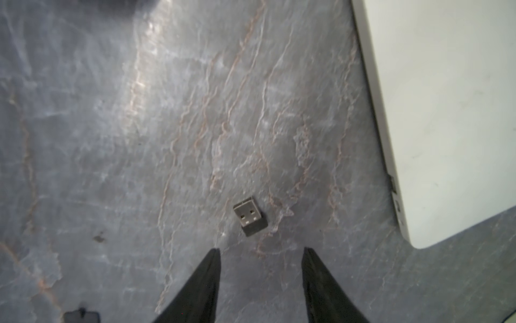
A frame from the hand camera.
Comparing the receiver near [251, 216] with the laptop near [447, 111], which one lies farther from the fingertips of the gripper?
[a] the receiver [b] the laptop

[b] the laptop

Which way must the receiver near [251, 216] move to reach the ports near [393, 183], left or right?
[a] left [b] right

[b] right

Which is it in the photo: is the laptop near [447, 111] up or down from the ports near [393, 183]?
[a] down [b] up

[b] up

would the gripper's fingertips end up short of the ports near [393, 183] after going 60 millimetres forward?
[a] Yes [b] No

[b] No

